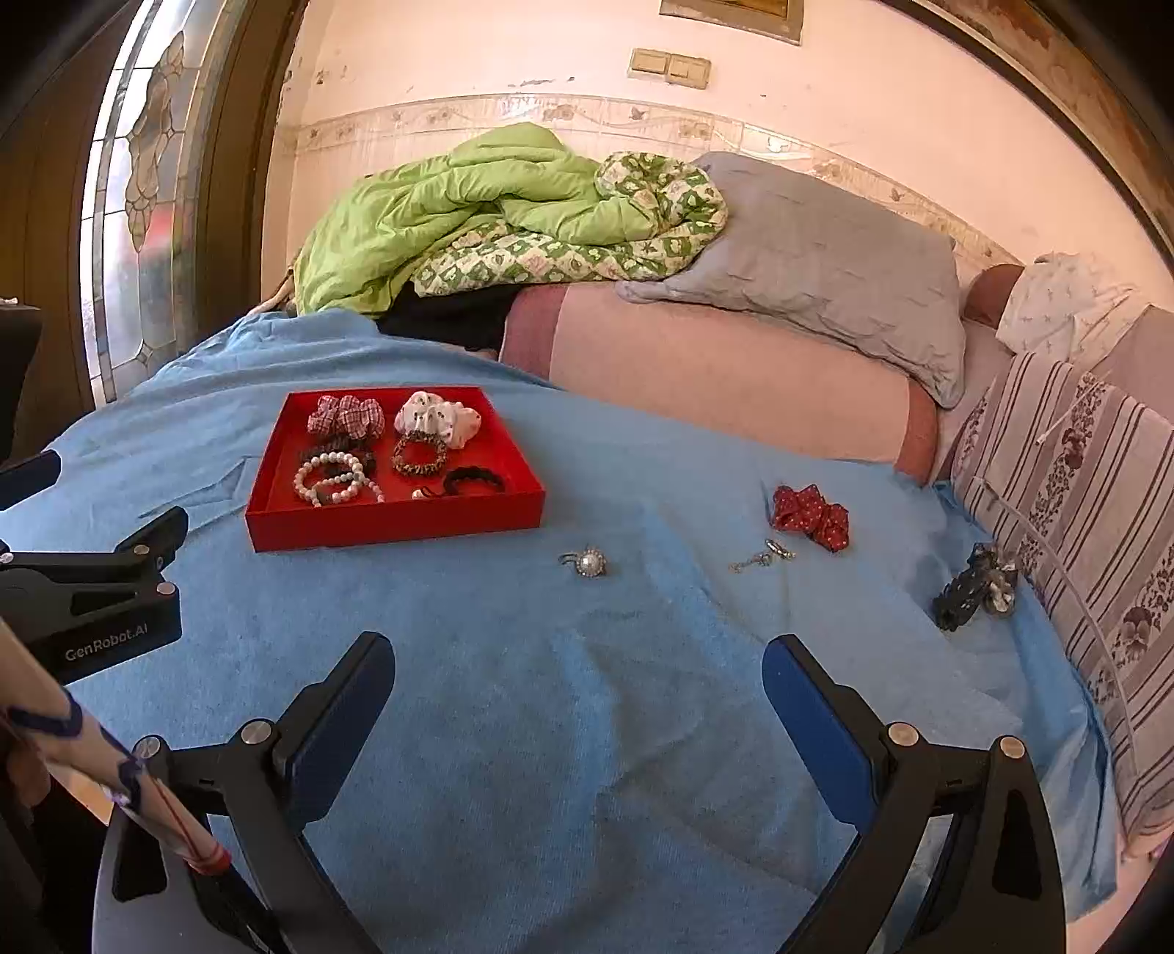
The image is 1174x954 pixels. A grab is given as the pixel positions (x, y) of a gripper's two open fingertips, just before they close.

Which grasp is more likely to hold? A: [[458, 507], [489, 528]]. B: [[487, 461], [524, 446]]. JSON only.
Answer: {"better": "A", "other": "off_balance"}

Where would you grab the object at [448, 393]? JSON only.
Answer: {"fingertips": [[252, 463], [296, 462]]}

